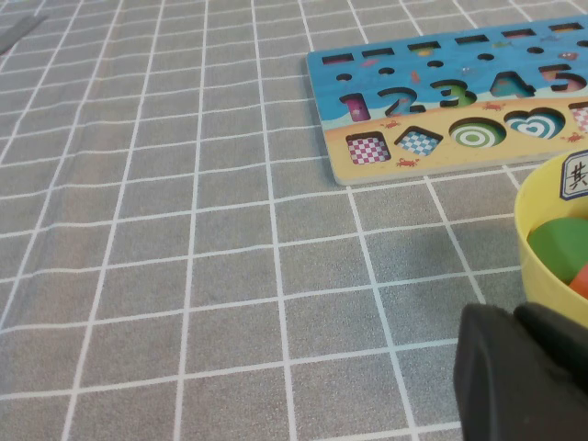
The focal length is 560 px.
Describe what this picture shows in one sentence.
A grey tiled surface with a colourful number and shape puzzle board near the top right, a yellow container holding green and red items at the right edge, and part of a dark gripper in the bottom right corner.

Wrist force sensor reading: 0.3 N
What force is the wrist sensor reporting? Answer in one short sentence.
The wrist force sensor reads 0.3 N.

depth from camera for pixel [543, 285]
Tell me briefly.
Approximately 22.5 centimeters.

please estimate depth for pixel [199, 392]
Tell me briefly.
26.3 centimeters, roughly.

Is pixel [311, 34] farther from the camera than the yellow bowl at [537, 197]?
Yep.

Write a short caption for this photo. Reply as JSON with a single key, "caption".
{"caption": "A puzzle board and a yellow container on grey tiles"}

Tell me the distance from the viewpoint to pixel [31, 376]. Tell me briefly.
Around 28.3 centimeters.

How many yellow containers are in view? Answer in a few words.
One yellow container.

